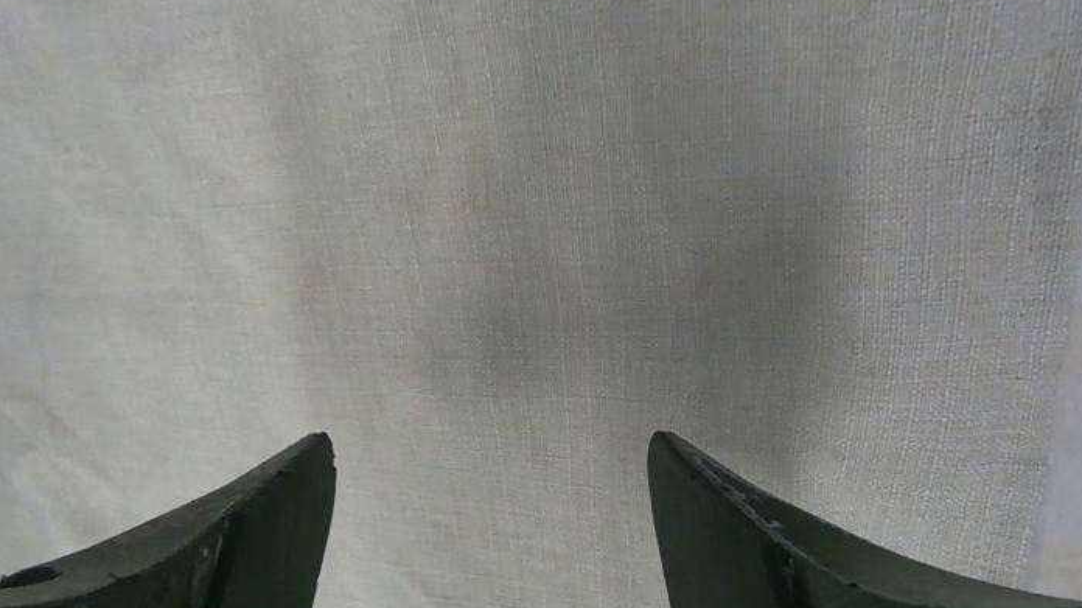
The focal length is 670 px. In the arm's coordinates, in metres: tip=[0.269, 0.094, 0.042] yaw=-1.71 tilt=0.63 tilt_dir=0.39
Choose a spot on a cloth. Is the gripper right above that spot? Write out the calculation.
Cloth: at (487, 223)
Going straight down, the gripper lands at: (530, 398)
Gap right in the image ≈ -0.011 m
Gap up in the image ≈ 0.045 m
Image right, in the arm's axes = (cos(yaw), sin(yaw)) = (cos(-1.71), sin(-1.71)) = (-0.139, -0.990)
Image up, in the arm's axes = (-sin(yaw), cos(yaw)) = (0.990, -0.139)
Move = gap right × image right + gap up × image up = -0.011 × (-0.139, -0.990) + 0.045 × (0.990, -0.139) = (0.046, 0.005) m
New position = tip + move = (0.269, 0.094) + (0.046, 0.005) = (0.315, 0.099) m
Distance to move = √(0.046² + 0.005²) = 0.046 m
Lined up (within 0.02 m)? 0.046 ≥ 0.02, so no
